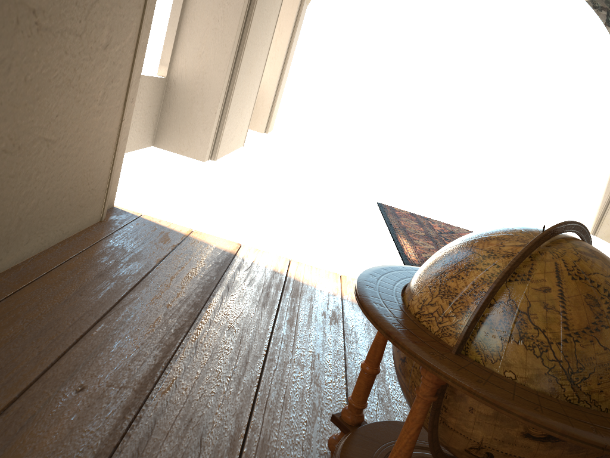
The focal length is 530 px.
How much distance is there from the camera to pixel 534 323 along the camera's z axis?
61.4 inches

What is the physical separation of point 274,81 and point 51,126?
43.9 feet

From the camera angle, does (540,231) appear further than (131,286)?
No

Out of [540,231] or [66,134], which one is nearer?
[540,231]

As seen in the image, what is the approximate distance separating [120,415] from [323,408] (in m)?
1.09

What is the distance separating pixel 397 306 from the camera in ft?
6.08

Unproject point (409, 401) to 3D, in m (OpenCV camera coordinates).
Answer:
(0.37, 0.58, 1.89)

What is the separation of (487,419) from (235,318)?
7.54 feet

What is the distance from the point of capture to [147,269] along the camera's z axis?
399 cm

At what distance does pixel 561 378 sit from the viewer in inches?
59.9

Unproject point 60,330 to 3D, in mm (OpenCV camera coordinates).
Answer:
(-1334, 493, 2881)

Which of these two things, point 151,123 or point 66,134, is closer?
point 66,134

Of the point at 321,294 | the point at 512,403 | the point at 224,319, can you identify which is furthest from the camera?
the point at 321,294

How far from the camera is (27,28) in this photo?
2.80m

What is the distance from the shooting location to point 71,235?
4177 mm

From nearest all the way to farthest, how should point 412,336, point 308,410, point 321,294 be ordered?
point 412,336 < point 308,410 < point 321,294

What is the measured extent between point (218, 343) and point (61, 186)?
164 cm

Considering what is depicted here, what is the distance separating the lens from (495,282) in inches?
63.0

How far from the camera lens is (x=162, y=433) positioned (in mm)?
2347

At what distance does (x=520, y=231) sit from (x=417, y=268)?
0.67 metres

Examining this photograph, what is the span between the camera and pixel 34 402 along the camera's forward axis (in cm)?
229

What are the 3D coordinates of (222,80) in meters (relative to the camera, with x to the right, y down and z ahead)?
(-1.33, -2.58, 8.54)

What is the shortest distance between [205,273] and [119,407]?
190 cm
